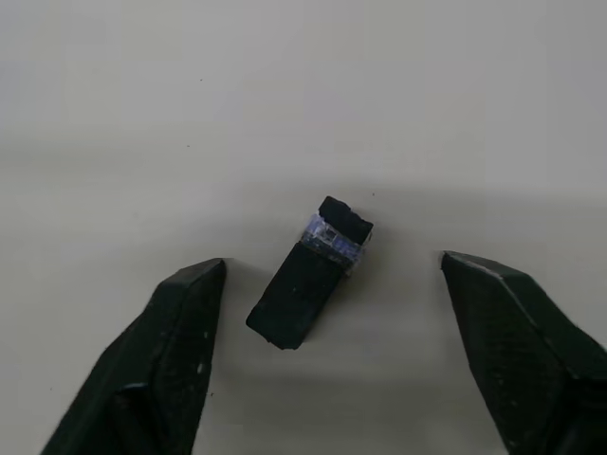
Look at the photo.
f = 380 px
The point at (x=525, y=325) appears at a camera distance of 2.6 in.
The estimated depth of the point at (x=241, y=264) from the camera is 4.1 in.
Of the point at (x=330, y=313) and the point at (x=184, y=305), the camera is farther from the point at (x=330, y=313).
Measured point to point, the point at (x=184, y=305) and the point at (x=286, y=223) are 1.7 in apart.
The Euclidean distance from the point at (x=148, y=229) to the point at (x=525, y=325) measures 3.7 in.
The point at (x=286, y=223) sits 4.2 in from the camera.
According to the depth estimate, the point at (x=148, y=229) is 4.1 in from the camera.
